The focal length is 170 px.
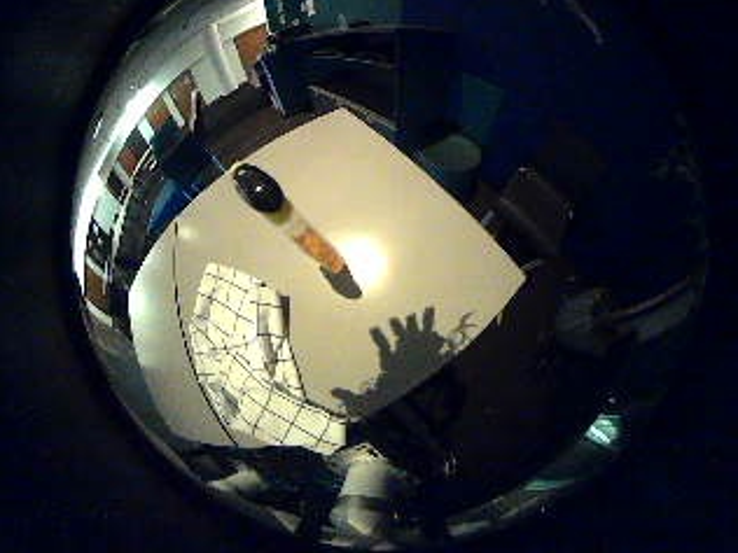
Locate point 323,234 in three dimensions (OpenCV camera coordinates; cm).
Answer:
(-10.1, -8.8, 37.4)

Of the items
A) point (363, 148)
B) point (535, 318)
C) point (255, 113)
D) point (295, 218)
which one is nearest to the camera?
point (295, 218)

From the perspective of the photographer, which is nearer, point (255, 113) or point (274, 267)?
point (274, 267)

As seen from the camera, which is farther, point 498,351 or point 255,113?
point 255,113

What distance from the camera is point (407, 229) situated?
352 millimetres

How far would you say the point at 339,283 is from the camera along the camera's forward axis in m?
0.346

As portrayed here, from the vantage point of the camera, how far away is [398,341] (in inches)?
12.22

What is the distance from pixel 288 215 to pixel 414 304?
25.1 cm

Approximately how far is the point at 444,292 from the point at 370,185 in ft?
0.984

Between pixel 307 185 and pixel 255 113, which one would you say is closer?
pixel 307 185

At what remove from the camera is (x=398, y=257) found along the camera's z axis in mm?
342

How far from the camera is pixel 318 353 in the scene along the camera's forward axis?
0.323 metres

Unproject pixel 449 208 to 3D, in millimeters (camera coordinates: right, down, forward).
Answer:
(183, -148, 349)

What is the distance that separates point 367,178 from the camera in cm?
39.4

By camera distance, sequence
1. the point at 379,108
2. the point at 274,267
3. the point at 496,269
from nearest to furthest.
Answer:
the point at 496,269 → the point at 274,267 → the point at 379,108

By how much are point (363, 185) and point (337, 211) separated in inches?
3.66

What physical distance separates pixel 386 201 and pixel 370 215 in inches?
2.05

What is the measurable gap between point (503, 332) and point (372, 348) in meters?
1.222

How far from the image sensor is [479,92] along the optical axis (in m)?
0.547

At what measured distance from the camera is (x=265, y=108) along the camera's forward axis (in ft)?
6.799

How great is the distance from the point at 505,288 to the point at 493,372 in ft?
3.730

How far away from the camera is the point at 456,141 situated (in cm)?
93.0

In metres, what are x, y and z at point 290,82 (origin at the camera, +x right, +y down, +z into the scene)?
(-1.141, -2.306, 1.230)
